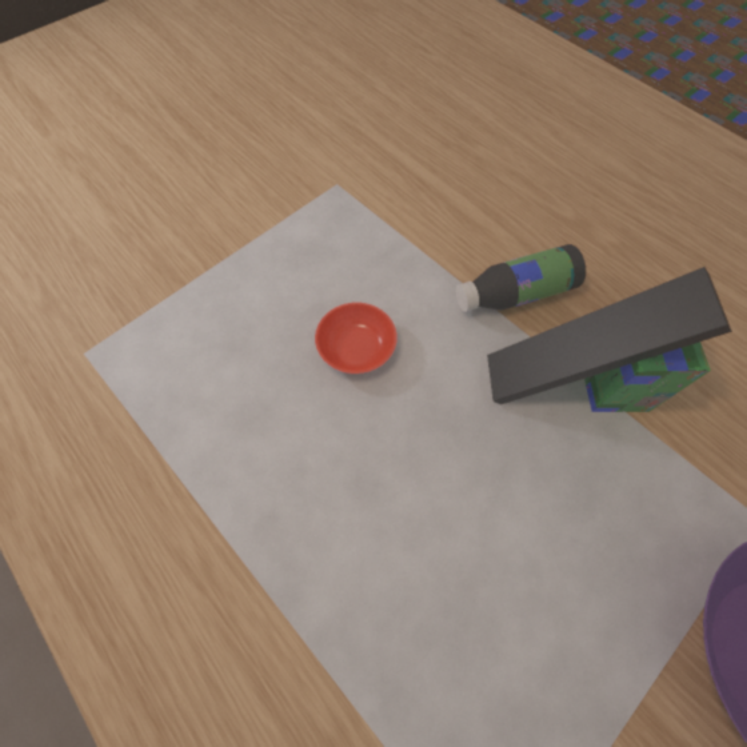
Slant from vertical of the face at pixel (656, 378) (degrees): 1
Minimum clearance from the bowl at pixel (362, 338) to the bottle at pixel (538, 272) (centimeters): 8.0
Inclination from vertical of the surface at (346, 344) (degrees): 90
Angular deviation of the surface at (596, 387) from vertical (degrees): 0
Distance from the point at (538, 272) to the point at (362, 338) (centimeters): 19.8
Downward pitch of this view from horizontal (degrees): 64
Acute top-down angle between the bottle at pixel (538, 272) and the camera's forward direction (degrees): 72
